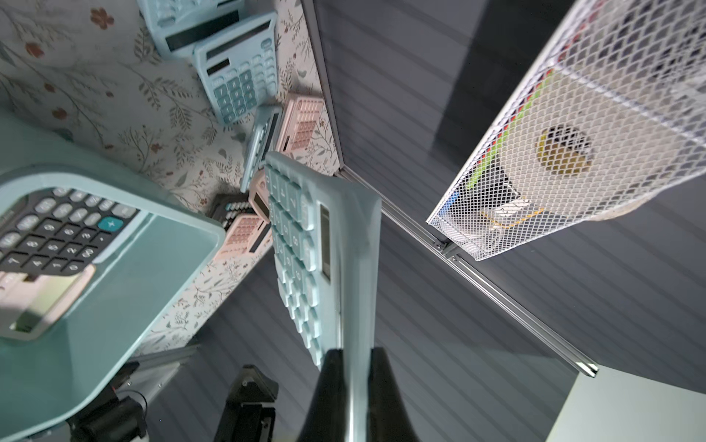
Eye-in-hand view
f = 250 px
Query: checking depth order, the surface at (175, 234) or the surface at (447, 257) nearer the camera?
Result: surface at (175, 234)
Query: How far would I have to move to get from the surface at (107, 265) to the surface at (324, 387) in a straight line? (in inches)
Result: 17.3
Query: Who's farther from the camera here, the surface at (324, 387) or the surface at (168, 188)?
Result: surface at (168, 188)
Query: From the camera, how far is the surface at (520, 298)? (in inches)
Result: 27.7
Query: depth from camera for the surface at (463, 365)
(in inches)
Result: 28.6
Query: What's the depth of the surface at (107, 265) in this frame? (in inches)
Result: 13.8
